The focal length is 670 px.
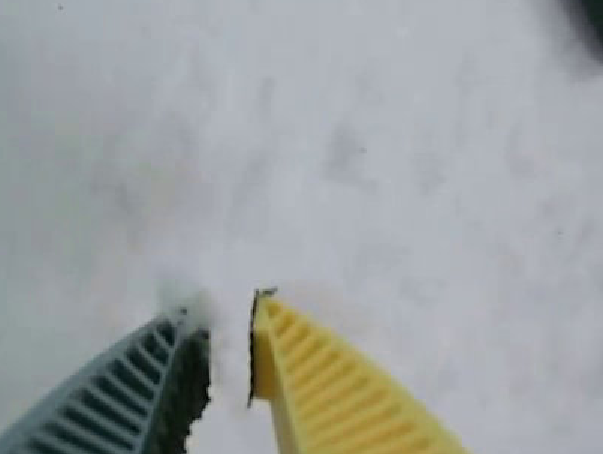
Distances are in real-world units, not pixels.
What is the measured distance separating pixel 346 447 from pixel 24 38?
152 millimetres

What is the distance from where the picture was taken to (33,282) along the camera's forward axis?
0.595ft

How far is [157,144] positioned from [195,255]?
0.109 feet

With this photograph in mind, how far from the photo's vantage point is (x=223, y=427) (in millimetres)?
182

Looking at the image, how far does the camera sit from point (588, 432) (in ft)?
0.62

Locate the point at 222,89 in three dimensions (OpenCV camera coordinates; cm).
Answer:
(-2.3, -4.0, 19.1)

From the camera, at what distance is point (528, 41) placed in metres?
0.20

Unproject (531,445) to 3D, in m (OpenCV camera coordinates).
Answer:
(0.060, 0.057, 0.189)

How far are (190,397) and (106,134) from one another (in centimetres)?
9.8

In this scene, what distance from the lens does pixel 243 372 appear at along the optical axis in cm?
18.4

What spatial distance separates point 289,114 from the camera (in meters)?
0.19

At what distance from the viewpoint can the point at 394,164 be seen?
19.2cm

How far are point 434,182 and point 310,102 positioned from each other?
0.04 metres

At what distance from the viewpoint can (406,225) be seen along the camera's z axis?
7.53 inches

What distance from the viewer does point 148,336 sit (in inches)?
4.65

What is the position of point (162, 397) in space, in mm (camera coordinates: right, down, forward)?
(-21, 26, 103)

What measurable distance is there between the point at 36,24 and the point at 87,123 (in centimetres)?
3.4
